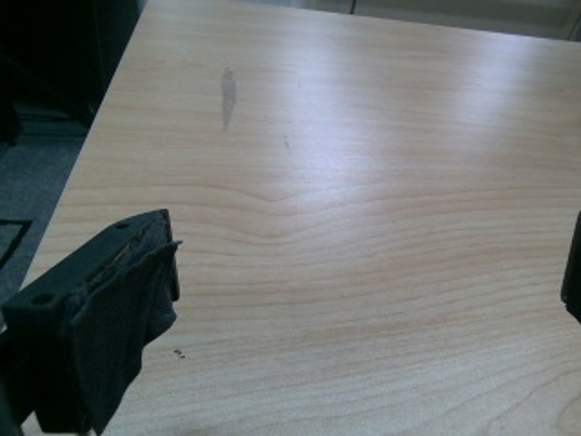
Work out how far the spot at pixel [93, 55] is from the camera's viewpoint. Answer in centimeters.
About 123.1 cm.
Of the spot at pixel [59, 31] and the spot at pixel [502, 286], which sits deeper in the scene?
The spot at pixel [59, 31].
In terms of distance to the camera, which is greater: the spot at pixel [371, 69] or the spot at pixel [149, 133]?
The spot at pixel [371, 69].
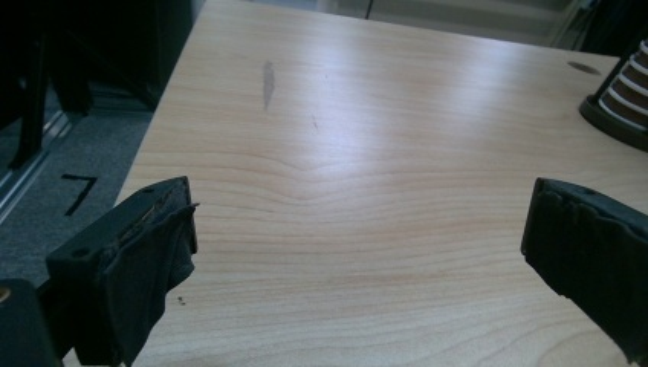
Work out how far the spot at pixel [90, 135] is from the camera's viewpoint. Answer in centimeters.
About 117.0 cm.
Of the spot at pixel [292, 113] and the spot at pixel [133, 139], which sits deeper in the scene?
The spot at pixel [133, 139].
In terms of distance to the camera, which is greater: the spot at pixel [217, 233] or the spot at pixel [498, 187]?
The spot at pixel [498, 187].
